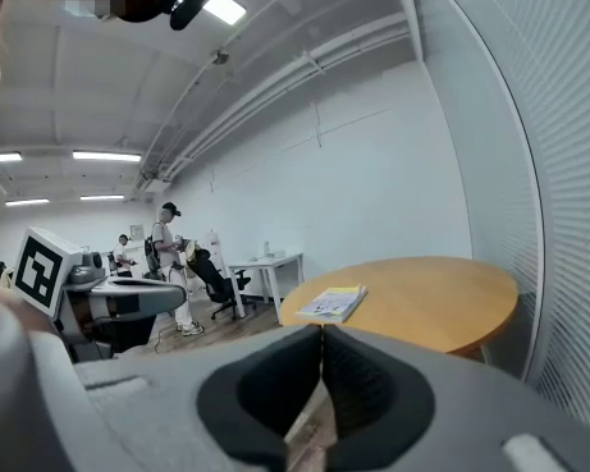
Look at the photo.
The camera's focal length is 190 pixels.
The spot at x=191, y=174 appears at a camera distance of 4.42 m.
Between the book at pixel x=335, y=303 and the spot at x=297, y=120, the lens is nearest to the book at pixel x=335, y=303.
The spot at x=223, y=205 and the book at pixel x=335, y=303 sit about 3.40 m from each other.
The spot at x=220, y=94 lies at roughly 2.94 m from the camera.
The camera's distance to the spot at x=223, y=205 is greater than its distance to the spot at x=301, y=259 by 1.02 m.
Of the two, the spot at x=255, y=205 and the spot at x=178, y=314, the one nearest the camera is the spot at x=178, y=314.
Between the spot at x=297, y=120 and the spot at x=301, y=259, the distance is 1.90 m.
